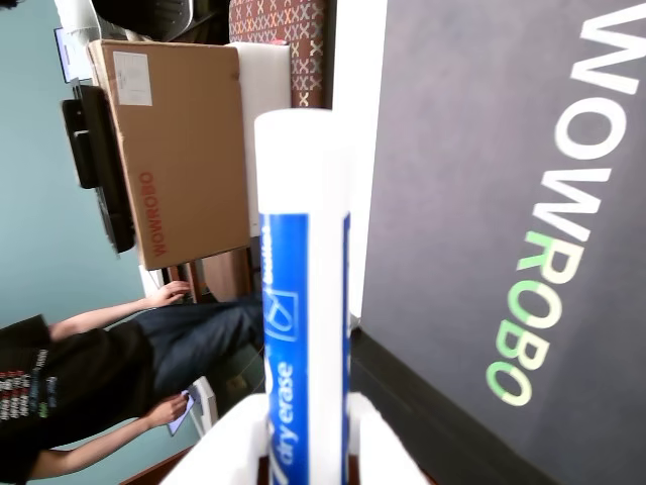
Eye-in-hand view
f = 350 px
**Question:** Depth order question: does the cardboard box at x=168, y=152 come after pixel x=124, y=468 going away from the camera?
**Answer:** no

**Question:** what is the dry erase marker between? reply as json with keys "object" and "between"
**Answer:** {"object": "dry erase marker", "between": "white gripper jaws"}

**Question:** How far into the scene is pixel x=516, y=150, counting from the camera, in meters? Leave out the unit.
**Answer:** 0.268

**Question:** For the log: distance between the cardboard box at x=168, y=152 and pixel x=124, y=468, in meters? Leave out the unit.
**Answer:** 2.216

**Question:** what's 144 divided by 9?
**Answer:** 144 divided by 9 is 16.

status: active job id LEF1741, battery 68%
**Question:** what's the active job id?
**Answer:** LEF1741

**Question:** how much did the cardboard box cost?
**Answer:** can't tell from the photo

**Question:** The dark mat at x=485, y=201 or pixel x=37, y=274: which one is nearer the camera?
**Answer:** dark mat at x=485, y=201

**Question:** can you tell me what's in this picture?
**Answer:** a sideways view of a blue and white marker held up close by a gripper, with a dark grey wowrobo mat, a cardboard box and a person in a black t-shirt behind it.

